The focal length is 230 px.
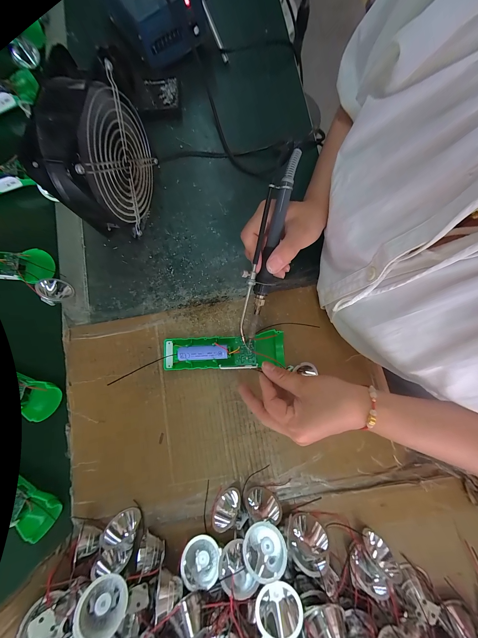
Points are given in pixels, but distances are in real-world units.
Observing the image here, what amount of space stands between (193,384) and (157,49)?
1.478 ft

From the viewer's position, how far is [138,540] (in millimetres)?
270

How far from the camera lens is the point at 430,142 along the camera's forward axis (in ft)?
0.528

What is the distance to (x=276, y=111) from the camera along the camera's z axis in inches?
19.63

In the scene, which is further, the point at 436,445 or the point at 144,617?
the point at 144,617

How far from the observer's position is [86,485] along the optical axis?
11.43 inches

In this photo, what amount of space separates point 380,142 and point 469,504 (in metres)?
0.386

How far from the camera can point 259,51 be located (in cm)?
36.5

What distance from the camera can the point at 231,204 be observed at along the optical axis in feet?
1.164

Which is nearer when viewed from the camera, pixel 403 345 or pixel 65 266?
pixel 403 345

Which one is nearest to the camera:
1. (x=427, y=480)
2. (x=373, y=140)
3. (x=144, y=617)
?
(x=373, y=140)

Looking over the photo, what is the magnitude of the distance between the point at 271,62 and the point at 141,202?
356 mm

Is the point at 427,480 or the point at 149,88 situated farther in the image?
the point at 149,88

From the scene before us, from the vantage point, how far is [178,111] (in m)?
0.348

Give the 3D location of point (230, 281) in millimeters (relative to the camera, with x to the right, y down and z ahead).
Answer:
(-13, -56, 341)

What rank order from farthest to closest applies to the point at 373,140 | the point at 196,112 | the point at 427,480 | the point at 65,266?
the point at 196,112 > the point at 65,266 > the point at 427,480 > the point at 373,140

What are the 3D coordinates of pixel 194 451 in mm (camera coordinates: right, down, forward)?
(-59, 175, 300)

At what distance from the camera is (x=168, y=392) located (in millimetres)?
311

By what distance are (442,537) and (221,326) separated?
0.354m

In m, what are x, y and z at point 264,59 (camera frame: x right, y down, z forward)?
(0.042, -0.436, 0.382)

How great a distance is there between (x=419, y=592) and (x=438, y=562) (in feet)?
0.130

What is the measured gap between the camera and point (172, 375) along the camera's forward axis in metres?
0.314
